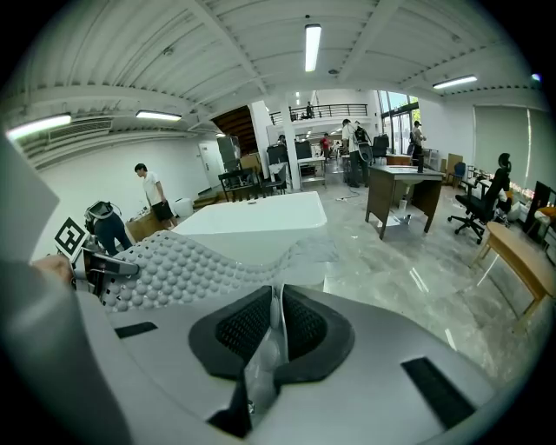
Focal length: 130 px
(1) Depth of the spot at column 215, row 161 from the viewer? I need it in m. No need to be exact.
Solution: 5.25 m
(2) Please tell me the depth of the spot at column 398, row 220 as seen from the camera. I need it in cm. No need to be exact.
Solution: 149 cm
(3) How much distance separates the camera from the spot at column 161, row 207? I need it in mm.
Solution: 2066 mm
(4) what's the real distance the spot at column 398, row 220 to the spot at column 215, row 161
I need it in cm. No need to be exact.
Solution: 642 cm
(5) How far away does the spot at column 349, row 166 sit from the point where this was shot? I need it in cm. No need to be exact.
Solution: 317 cm
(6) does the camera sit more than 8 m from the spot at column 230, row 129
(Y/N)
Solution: N
